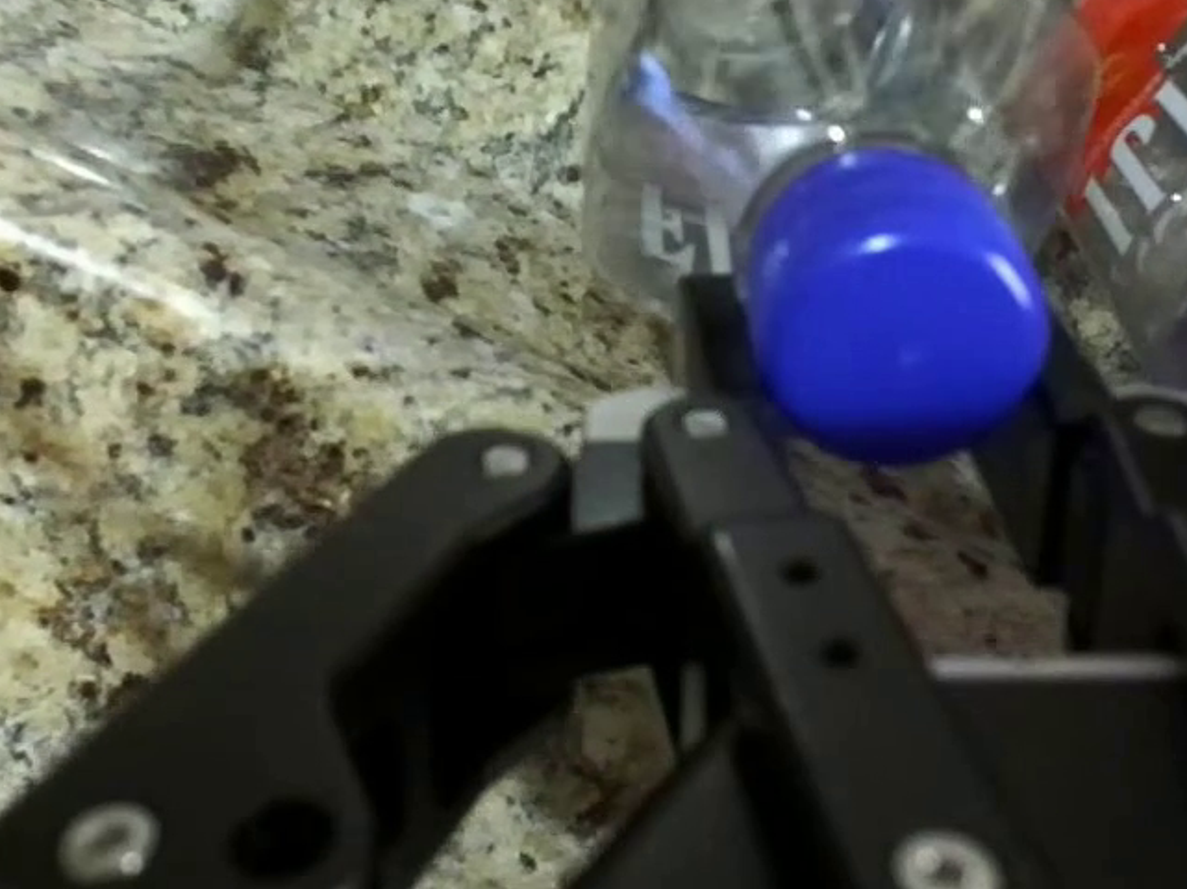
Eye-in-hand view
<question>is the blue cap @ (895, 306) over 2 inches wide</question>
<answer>No.</answer>
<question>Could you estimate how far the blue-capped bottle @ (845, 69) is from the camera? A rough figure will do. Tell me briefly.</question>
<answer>Estimated at 7 inches.</answer>
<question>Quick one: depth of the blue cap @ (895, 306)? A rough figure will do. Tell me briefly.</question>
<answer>Roughly 5 inches.</answer>
